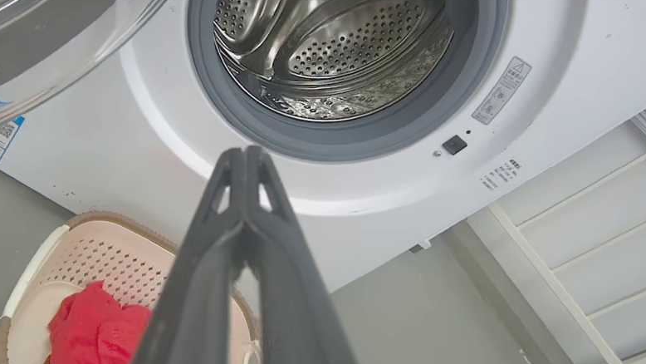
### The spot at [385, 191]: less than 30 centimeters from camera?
No.

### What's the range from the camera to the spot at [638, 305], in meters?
Approximately 1.538 meters.

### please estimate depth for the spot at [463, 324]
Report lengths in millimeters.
Approximately 1454 millimeters.

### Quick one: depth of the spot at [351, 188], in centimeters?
Approximately 58.0 centimeters.

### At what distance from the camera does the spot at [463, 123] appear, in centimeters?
Approximately 52.7 centimeters.

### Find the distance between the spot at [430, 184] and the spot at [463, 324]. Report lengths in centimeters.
Approximately 103.5 centimeters.

